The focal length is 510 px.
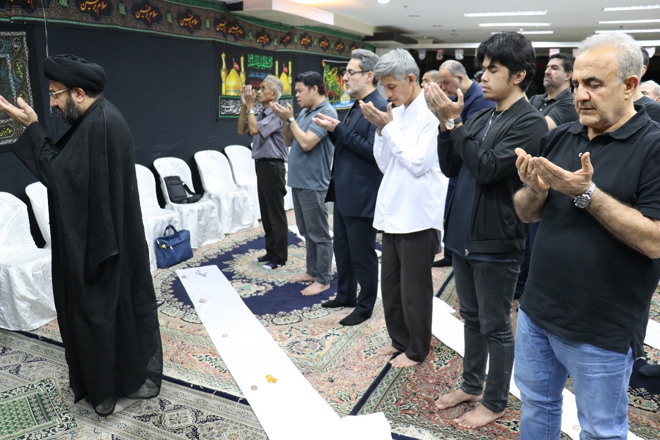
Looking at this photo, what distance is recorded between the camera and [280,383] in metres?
2.68

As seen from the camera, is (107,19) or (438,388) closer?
(438,388)

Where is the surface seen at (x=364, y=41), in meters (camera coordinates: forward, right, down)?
(10.60, 0.73, -3.71)

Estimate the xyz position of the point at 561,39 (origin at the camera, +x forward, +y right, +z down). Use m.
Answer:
(11.50, 5.24, -4.09)

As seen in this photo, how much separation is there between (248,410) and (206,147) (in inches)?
175

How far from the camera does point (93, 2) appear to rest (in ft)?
14.9

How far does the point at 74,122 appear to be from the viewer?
232cm

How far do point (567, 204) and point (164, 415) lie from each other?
2.02m

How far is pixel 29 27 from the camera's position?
402 centimetres

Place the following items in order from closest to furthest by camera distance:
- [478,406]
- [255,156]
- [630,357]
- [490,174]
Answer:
[630,357], [490,174], [478,406], [255,156]

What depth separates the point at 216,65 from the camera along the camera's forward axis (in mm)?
6293

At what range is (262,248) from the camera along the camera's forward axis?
5270 mm

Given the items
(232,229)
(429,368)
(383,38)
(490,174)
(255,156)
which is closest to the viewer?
(490,174)

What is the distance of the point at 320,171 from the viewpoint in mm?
3809

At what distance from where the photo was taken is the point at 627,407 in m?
1.46

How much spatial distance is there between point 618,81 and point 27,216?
3.96 metres

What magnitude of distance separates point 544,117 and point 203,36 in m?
4.96

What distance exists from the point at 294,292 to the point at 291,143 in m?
1.18

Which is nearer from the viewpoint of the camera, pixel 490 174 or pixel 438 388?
pixel 490 174

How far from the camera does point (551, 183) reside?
1385 mm

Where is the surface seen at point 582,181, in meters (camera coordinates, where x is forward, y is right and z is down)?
(1.31, 0.65, -0.10)

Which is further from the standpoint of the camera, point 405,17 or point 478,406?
point 405,17

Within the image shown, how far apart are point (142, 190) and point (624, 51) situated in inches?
177
